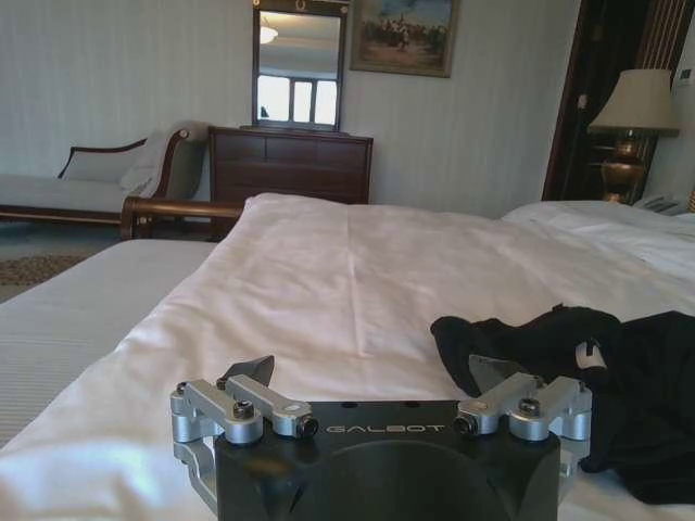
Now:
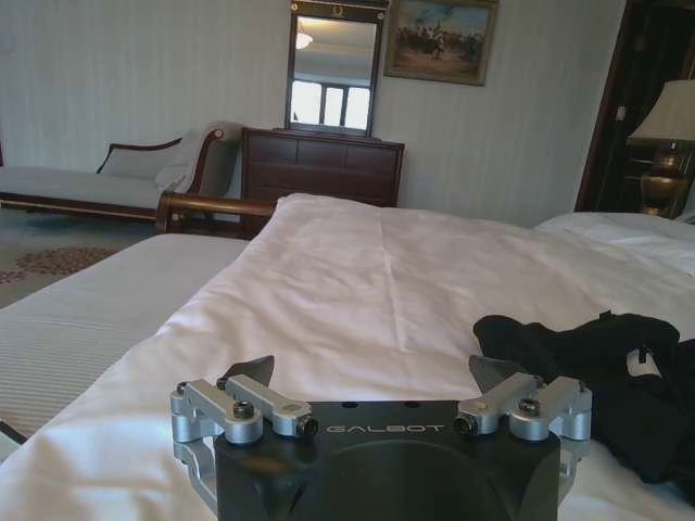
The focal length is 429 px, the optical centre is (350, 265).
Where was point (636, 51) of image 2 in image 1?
[594, 41]
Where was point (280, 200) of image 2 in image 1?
[248, 201]
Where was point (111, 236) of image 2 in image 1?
[76, 242]
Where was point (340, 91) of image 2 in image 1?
[308, 85]
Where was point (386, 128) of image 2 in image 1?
[354, 122]
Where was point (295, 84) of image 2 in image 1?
[262, 79]
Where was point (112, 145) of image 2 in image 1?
[73, 149]
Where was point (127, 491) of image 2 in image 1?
[78, 519]
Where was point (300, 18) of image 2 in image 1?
[262, 13]
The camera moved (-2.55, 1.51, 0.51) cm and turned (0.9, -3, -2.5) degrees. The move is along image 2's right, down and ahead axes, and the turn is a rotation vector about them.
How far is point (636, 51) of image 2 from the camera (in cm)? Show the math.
In image 1: (594, 41)
Lens distortion: small
With the camera's turn undone = (594, 41) rotated by (-0.9, 3, 2.5) degrees = (632, 54)
Disparity in x = 632 − 636 = -4 px, too small to triangulate
Depth by eye ≈ 316.2 cm
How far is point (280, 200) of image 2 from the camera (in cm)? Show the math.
In image 1: (248, 201)
Lens distortion: small
With the camera's turn undone = (248, 201) rotated by (-0.9, 3, 2.5) degrees = (274, 205)
Disparity in x = 274 − 280 = -6 px, too small to triangulate
Depth by eye ≈ 170.9 cm
